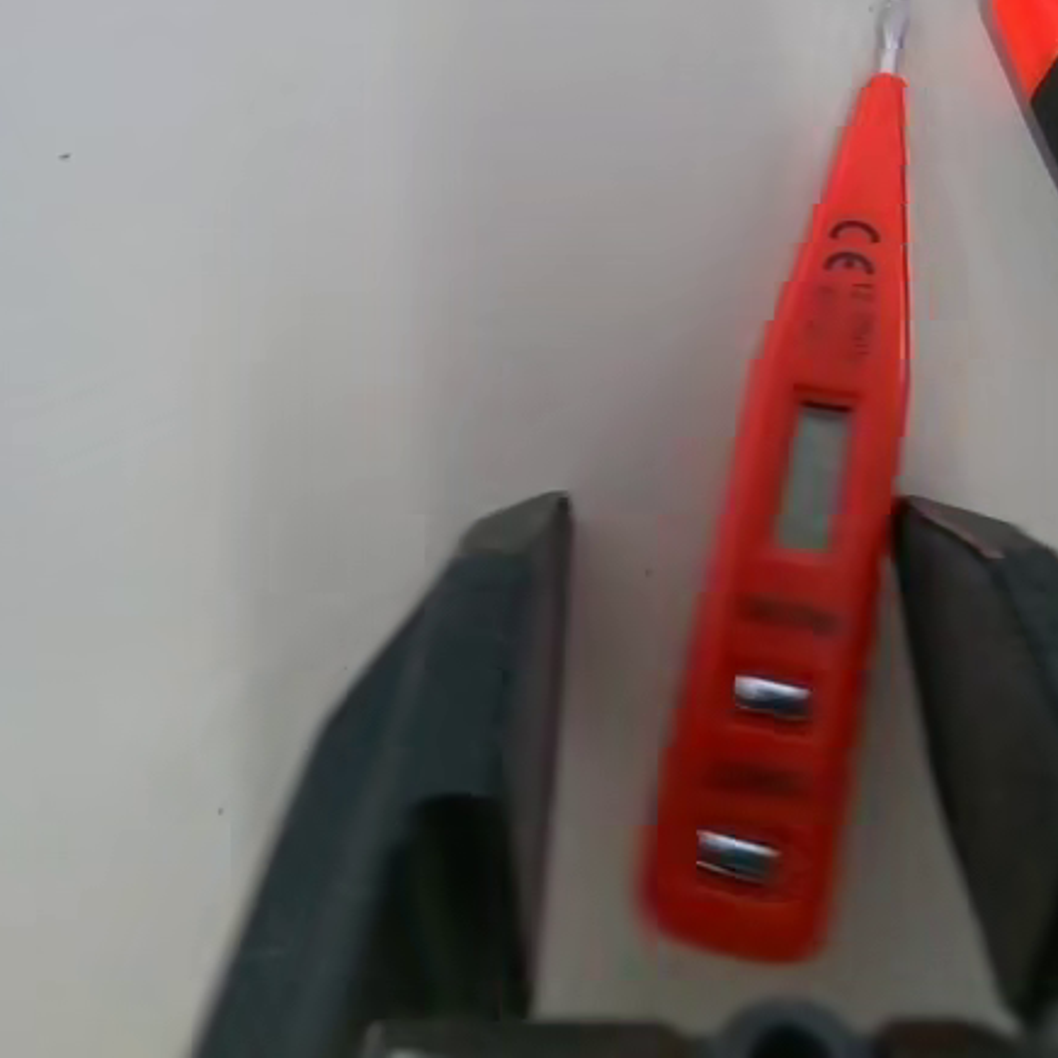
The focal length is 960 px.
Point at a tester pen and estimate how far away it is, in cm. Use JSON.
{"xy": [811, 491], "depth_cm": 9.3}
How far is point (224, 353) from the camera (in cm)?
10.6
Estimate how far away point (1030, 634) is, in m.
0.07
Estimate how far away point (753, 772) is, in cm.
8.6
